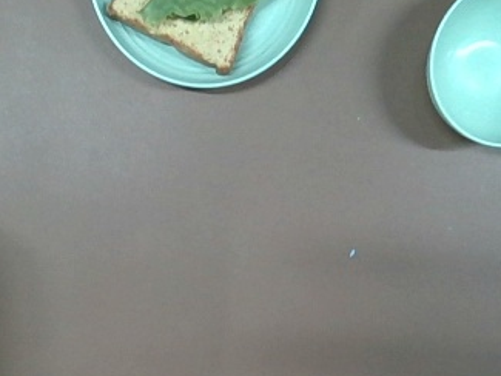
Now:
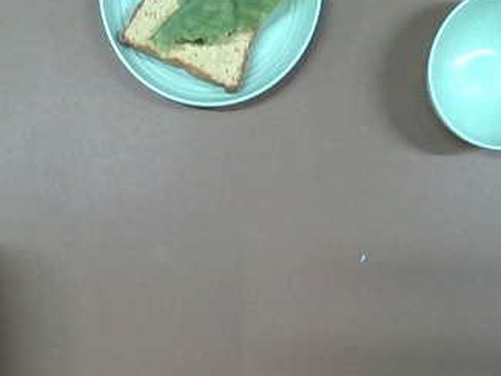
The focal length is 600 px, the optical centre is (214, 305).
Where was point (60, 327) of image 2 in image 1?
[35, 313]
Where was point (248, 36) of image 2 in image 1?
[243, 15]
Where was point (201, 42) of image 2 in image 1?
[193, 19]
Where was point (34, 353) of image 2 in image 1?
[7, 340]
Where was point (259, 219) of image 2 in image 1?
[247, 208]
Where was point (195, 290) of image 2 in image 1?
[177, 280]
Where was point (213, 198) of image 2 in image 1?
[200, 184]
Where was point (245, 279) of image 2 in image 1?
[230, 270]
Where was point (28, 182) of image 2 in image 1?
[5, 160]
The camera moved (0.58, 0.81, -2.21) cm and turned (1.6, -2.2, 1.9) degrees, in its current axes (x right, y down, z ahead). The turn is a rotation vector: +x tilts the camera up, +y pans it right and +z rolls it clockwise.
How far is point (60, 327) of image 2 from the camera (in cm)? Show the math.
In image 1: (35, 313)
Lens distortion: small
Without the rotation = (35, 313) rotated by (-1.6, 2.2, -1.9) degrees = (60, 335)
Disparity in y = 335 - 327 = 8 px, too small to triangulate
Estimated depth ≈ 61.2 cm
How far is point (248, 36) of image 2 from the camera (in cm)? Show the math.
In image 1: (243, 15)
Lens distortion: small
Without the rotation = (243, 15) rotated by (-1.6, 2.2, -1.9) degrees = (256, 34)
Disparity in x = 256 - 248 = 8 px, too small to triangulate
Estimated depth ≈ 52.8 cm
